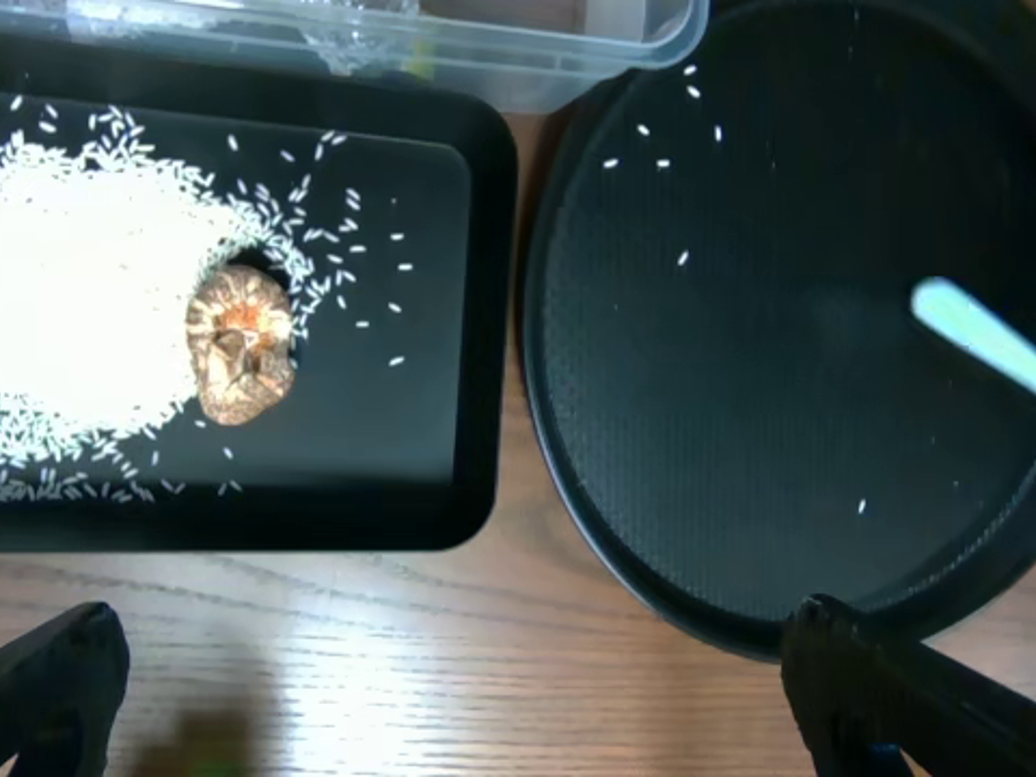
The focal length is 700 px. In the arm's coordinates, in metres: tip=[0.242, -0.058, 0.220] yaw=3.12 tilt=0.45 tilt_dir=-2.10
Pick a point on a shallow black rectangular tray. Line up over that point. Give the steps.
Shallow black rectangular tray: at (367, 460)
Going straight down, the gripper lands at: (338, 427)
Error right in the picture ≈ 0.013 m
Error up in the picture ≈ -0.016 m
Picture right, in the arm's axes = (cos(yaw), sin(yaw)) = (cos(3.12), sin(3.12)) = (-1.000, 0.022)
Picture up, in the arm's axes = (-sin(yaw), cos(yaw)) = (-0.022, -1.000)
Move = error right × picture right + error up × picture up = 0.013 × (-1.000, 0.022) + (-0.016) × (-0.022, -1.000) = (-0.013, 0.016) m
Goal = tip + move = (0.242, -0.058) + (-0.013, 0.016) = (0.229, -0.042) m
Distance to move = √((-0.013)² + 0.016²) = 0.021 m
Already lined up (within 0.02 m)? 0.021 ≥ 0.02, so no
